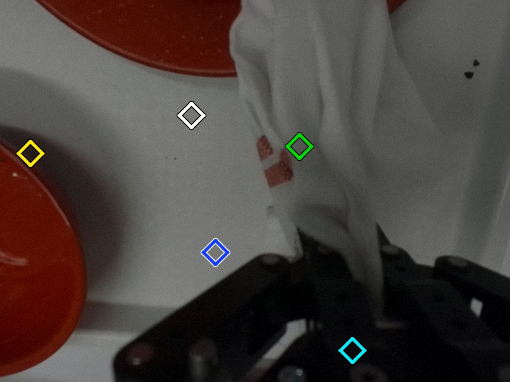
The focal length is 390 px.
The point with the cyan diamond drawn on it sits 77 mm from the camera.
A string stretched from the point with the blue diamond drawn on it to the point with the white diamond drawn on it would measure 95 mm.
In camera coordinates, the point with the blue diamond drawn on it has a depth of 268 mm.
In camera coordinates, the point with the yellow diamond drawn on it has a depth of 249 mm.
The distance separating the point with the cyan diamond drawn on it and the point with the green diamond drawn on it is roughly 79 mm.
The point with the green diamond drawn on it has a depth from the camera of 141 mm.
